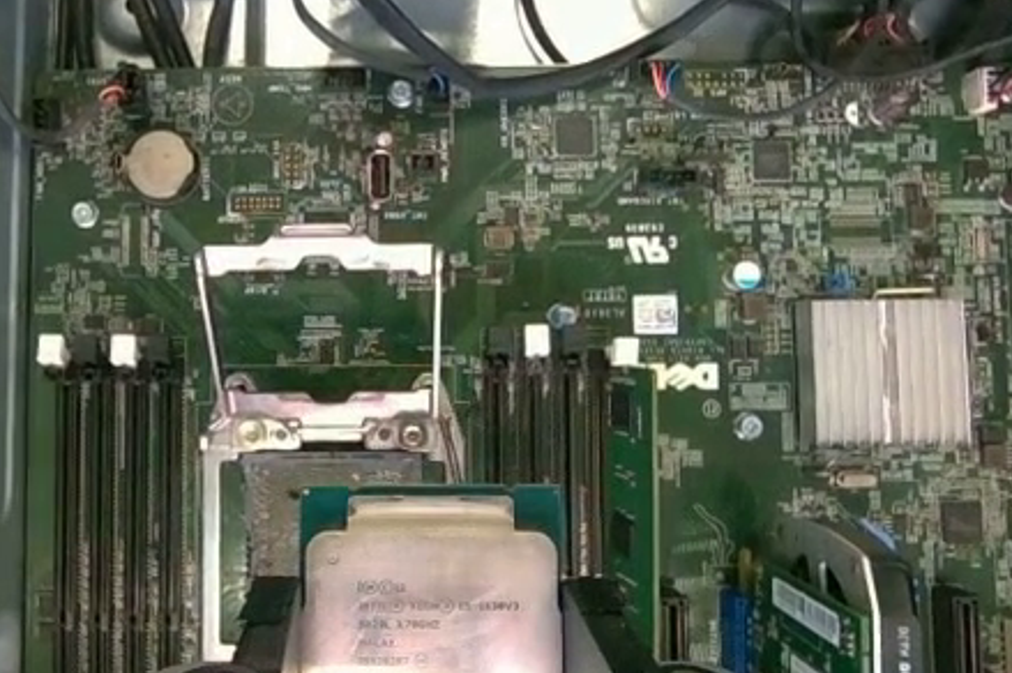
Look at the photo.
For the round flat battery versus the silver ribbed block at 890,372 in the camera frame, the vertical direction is up.
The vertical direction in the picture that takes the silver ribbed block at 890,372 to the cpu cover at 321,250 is up.
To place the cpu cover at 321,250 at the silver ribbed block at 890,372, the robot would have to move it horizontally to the right in the image.
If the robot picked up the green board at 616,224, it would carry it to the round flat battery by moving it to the left in the frame.
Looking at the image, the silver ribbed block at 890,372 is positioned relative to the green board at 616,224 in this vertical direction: down.
